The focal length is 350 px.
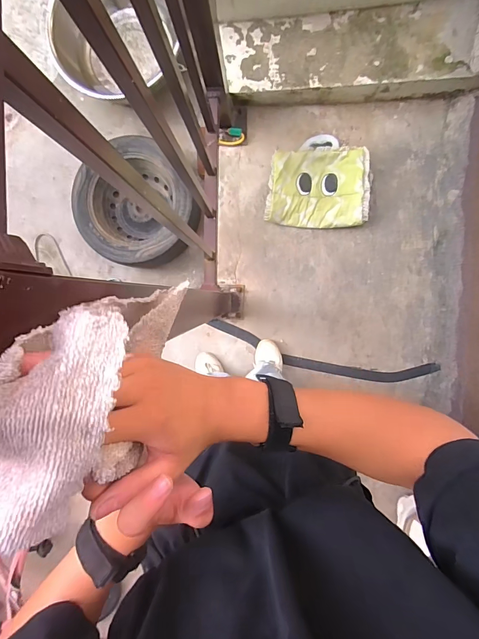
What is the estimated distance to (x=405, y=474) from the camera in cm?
29.5

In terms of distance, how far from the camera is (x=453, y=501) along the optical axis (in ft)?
0.813

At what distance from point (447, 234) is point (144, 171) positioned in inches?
56.45

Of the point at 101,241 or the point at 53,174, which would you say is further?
the point at 53,174

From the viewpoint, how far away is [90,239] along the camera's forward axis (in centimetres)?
164.4

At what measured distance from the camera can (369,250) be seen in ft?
4.451

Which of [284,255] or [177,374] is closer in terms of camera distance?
[177,374]

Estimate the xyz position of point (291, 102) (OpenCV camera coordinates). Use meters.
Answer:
(0.198, -0.828, 1.320)

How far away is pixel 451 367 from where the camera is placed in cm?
131.3

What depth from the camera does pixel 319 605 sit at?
0.223 meters

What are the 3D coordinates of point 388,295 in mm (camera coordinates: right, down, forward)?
(594, -94, 1374)

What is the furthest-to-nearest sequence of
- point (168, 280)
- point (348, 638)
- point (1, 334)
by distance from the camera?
point (168, 280), point (348, 638), point (1, 334)

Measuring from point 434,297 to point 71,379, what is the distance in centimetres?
145.9

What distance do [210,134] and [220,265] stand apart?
18.78 inches

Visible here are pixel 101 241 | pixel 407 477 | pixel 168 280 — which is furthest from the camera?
pixel 168 280

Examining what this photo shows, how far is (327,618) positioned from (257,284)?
123.1cm

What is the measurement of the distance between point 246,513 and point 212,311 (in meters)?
1.048

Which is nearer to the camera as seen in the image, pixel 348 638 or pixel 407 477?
pixel 348 638

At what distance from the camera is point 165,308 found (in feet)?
1.056

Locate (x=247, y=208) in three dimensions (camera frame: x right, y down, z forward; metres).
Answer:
(0.031, -0.447, 1.388)

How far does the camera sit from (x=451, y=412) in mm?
1303

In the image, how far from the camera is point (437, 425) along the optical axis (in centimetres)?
29.4

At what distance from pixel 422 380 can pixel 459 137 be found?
3.063 feet
